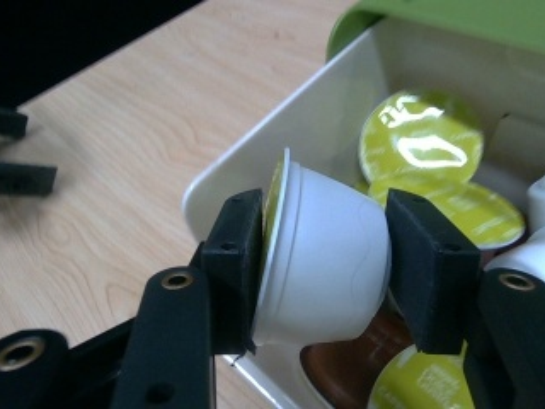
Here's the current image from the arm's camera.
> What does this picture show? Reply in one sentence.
A black gripper holds a white capsule with a foil lid above an open white box of similar capsules on a light wooden table.
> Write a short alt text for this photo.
Gripper lifting a white capsule over a box of capsules with yellow-green lids.
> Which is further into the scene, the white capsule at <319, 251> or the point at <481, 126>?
The point at <481, 126>
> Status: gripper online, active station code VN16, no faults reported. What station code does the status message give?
VN16
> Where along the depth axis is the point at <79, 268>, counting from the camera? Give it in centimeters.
Roughly 24.2 centimeters
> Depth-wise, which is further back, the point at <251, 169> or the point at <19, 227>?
The point at <19, 227>
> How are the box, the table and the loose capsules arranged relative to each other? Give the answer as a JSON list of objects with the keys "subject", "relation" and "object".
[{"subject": "box", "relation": "on", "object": "table"}, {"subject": "loose capsules", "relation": "in", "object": "box"}]
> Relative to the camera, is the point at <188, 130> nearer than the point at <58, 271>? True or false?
False
